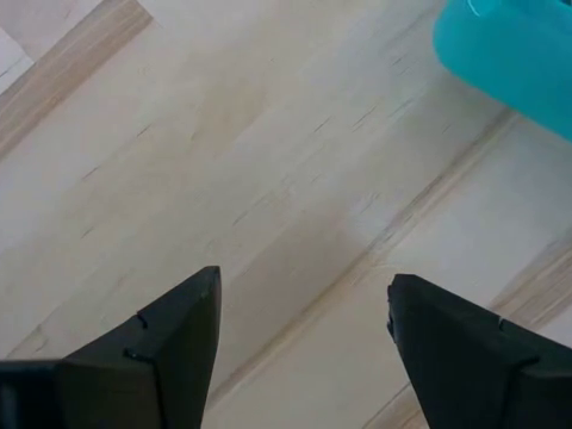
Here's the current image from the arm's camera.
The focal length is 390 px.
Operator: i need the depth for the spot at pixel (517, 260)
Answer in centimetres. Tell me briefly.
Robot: The spot at pixel (517, 260) sits about 17.6 cm away.
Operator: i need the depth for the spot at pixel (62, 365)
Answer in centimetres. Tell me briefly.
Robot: The spot at pixel (62, 365) sits about 3.5 cm away.
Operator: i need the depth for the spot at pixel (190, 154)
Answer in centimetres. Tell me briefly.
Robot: The spot at pixel (190, 154) sits about 17.2 cm away.
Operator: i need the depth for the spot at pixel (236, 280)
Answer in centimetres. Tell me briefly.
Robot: The spot at pixel (236, 280) sits about 17.1 cm away.
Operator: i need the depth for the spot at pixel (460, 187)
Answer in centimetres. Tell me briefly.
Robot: The spot at pixel (460, 187) sits about 17.6 cm away.
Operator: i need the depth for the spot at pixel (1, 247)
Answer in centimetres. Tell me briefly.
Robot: The spot at pixel (1, 247) sits about 16.8 cm away.
